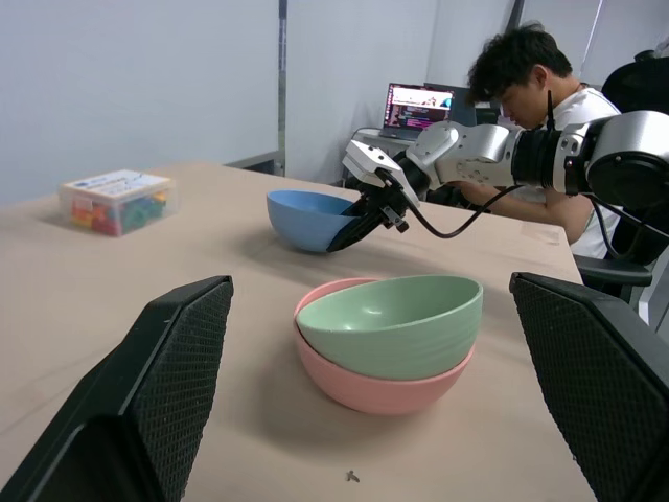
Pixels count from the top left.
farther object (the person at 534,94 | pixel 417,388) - the person at 534,94
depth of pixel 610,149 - 13.5 inches
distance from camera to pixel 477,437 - 10.5 inches
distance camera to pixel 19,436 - 9.9 inches
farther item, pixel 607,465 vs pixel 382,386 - pixel 382,386
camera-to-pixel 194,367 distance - 3.0 inches
